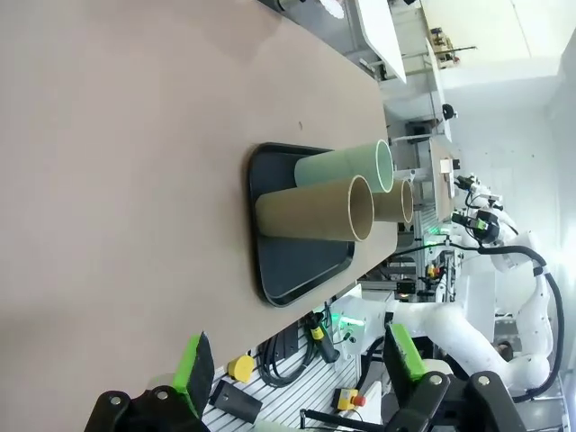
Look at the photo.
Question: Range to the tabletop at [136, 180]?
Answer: 32.8 centimeters

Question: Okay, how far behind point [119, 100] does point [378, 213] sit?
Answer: 31.1 centimeters

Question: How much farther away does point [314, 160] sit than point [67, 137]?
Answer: 28.8 centimeters

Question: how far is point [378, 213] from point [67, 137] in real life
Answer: 53.6 centimeters

